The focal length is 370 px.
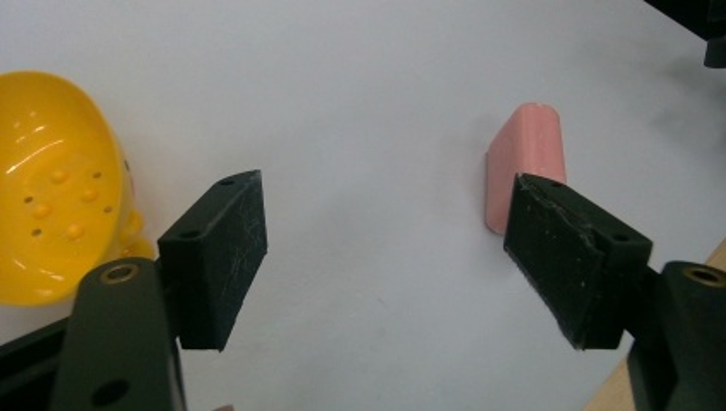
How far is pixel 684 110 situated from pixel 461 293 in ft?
1.024

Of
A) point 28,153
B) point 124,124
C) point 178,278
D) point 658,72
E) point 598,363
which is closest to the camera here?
point 178,278

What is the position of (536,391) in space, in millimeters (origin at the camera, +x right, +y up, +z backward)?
(95, -102, -203)

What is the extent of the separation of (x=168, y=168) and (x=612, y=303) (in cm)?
23.9

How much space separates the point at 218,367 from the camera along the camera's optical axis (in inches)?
7.21

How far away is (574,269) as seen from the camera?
8.0 cm

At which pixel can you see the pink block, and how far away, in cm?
[523,161], 21.8 cm

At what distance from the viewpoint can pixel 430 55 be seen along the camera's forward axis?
331 mm

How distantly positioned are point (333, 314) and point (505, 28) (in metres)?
0.330

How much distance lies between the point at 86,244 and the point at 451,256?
20.0 centimetres

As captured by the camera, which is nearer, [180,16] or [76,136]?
[76,136]

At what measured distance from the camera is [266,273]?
0.692 feet

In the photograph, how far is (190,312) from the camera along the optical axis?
7.7 cm

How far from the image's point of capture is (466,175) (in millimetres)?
270

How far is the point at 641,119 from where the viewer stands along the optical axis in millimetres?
335

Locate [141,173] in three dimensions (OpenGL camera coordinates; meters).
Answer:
(-0.137, 0.020, -0.229)

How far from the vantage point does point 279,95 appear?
0.919 ft

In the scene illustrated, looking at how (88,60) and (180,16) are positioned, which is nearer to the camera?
(88,60)
